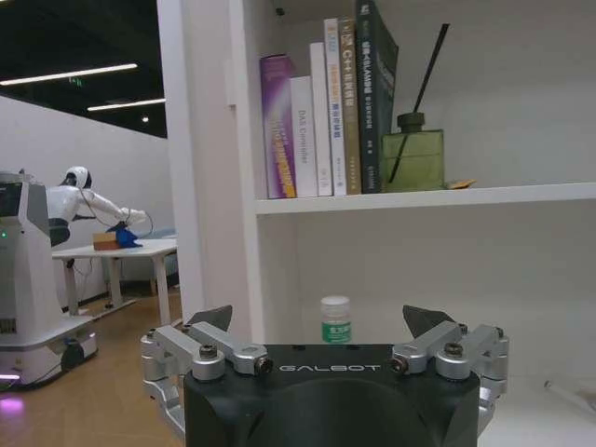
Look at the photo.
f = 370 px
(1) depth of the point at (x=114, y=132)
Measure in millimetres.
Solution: The depth is 4628 millimetres.
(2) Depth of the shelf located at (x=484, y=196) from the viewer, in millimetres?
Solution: I'd estimate 427 millimetres.
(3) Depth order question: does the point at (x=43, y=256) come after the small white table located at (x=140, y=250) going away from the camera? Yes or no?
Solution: no
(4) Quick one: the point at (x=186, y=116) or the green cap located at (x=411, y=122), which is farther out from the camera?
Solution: The point at (x=186, y=116) is further away.
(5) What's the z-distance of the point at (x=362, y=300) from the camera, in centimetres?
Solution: 70.7 centimetres or so.
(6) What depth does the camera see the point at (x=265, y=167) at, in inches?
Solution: Maybe 21.0 inches.
